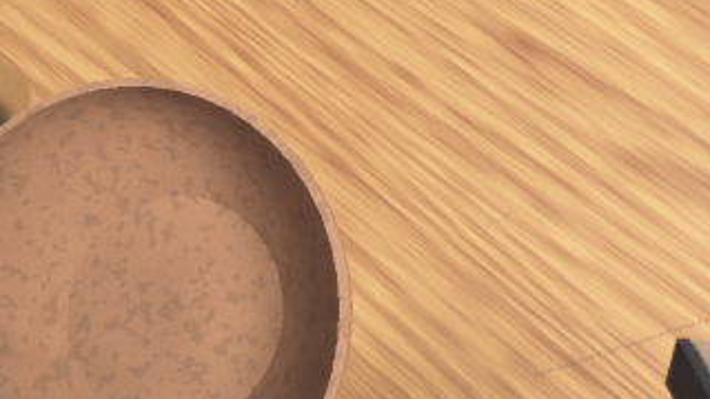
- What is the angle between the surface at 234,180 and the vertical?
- About 47 deg
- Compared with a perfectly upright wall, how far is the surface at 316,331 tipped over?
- About 41 deg
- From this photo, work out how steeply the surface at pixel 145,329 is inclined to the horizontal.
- About 0 deg
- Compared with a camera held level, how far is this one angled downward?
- About 78 deg
